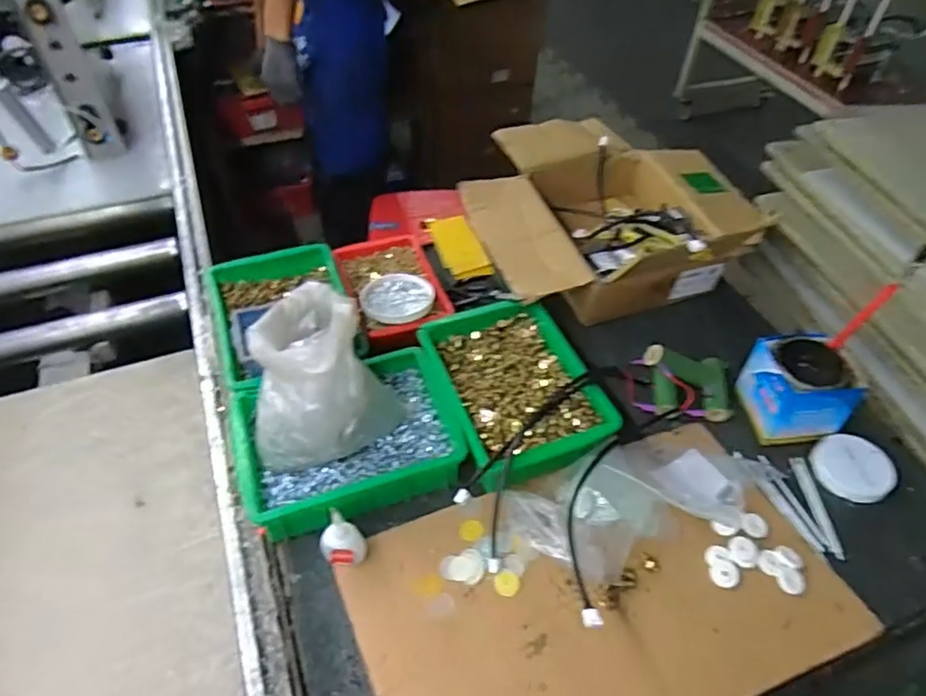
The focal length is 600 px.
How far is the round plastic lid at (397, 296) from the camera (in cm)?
86.1
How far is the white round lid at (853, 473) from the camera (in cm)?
73.6
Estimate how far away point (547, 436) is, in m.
0.740
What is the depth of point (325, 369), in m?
0.600
